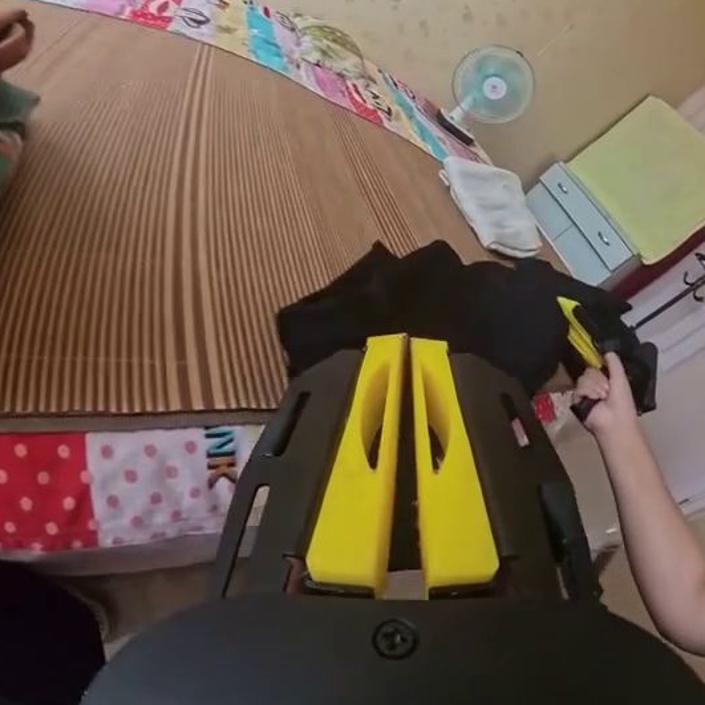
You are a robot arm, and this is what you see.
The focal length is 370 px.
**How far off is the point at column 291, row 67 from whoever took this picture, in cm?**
That's 94.0 cm.

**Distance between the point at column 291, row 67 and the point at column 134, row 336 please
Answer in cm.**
Around 106.1 cm, point to point.

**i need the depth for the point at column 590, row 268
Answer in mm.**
Around 2175 mm.

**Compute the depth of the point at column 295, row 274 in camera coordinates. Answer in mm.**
Around 459 mm.

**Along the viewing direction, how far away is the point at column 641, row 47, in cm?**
150.3 cm from the camera.

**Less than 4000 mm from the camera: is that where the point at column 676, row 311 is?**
Yes.

